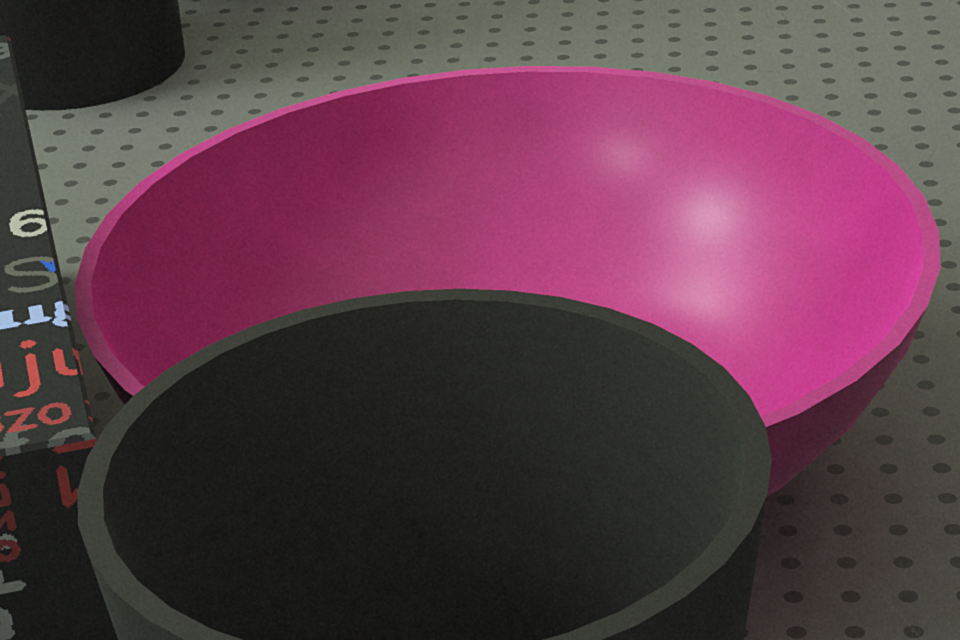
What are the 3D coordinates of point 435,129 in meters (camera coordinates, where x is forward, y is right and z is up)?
(0.482, -0.010, 0.041)

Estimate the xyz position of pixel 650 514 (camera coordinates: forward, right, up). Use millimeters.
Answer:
(295, 22, -26)

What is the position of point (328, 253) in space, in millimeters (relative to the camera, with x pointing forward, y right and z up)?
(472, -32, 14)

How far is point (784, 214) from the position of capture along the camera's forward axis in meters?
0.456

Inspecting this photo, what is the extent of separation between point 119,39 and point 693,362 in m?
0.342

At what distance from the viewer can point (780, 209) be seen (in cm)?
45.7

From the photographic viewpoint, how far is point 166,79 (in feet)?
1.992

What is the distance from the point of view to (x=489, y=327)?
0.980 feet

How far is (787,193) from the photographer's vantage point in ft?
1.497

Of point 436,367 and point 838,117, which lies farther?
point 838,117

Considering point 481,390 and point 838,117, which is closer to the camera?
point 481,390

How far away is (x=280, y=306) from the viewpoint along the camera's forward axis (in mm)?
461

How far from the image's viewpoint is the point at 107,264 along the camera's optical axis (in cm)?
42.3

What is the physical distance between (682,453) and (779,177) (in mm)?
182

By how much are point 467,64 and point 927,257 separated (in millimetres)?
228

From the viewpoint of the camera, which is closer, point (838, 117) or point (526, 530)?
point (526, 530)

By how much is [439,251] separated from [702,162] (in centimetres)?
5.9

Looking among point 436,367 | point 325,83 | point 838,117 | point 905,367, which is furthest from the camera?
point 325,83

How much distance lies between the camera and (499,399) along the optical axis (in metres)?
0.303

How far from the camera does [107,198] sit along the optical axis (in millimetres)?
547

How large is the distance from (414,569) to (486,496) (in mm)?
15

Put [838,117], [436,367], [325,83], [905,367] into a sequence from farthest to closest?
[325,83], [838,117], [905,367], [436,367]

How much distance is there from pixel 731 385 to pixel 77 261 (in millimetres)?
274
